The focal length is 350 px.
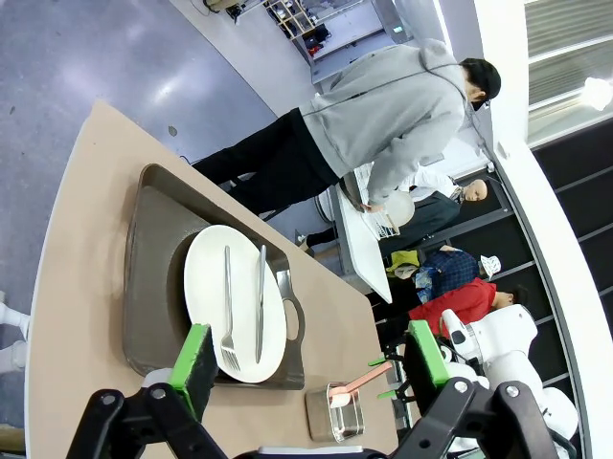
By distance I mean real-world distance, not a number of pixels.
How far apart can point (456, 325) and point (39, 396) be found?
620 mm

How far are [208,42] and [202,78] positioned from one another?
552 mm

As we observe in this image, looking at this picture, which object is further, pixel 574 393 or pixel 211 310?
pixel 574 393

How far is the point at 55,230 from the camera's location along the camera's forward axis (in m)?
0.296

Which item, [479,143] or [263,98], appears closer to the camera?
[263,98]

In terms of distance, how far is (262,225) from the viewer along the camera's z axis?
73.0cm

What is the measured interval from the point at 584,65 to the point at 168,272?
4.592 metres

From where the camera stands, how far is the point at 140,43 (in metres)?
1.661

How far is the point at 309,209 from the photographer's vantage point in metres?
3.255

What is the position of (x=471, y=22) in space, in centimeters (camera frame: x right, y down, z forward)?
(143.8, -184.4, 238.2)

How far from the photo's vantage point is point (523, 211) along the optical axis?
11.918ft

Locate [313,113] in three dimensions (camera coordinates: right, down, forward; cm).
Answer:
(2.6, -41.4, 114.0)

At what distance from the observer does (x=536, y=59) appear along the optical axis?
2.777 metres

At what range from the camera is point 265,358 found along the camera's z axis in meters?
0.542

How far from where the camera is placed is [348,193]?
1728 millimetres

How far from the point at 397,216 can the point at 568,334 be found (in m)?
2.867

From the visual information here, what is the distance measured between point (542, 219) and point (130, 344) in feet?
14.316

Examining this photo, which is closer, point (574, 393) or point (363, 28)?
point (574, 393)

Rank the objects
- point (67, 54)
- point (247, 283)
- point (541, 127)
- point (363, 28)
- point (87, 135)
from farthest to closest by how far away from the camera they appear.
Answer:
point (363, 28), point (541, 127), point (67, 54), point (247, 283), point (87, 135)

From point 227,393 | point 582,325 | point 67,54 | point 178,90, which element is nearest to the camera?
point 227,393

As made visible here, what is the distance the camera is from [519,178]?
12.121ft

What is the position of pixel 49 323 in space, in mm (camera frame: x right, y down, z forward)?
(-243, 84, 259)

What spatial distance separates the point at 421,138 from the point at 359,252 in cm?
64.7
